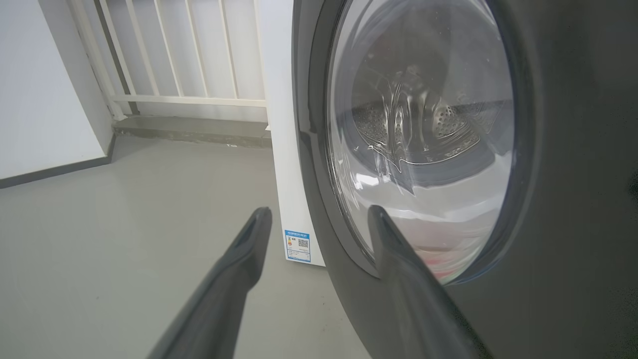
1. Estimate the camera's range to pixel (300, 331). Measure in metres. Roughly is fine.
0.51 m
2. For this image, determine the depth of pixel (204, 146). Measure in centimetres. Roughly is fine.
132 cm
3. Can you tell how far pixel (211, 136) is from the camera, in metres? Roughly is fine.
1.30 m
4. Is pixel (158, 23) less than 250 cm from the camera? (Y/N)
Y
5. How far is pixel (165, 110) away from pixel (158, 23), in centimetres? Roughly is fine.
51 cm
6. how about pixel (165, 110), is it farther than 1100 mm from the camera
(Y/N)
Y
